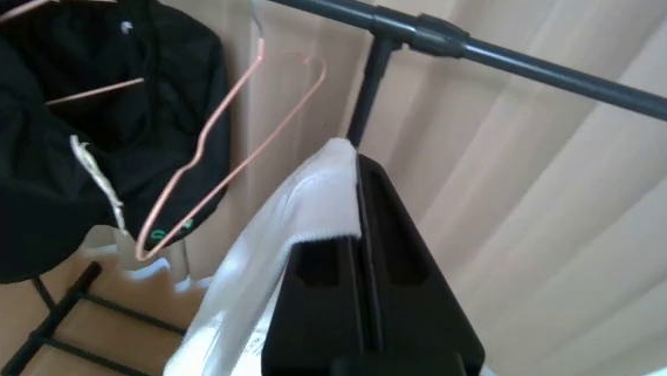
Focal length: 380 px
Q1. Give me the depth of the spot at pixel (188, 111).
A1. That's 62.1 cm.

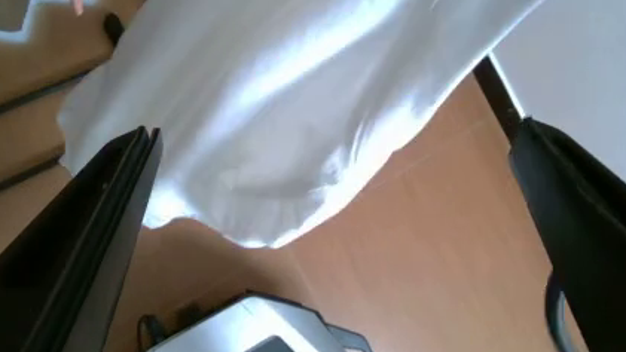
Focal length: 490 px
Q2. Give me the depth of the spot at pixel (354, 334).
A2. That's 109.9 cm.

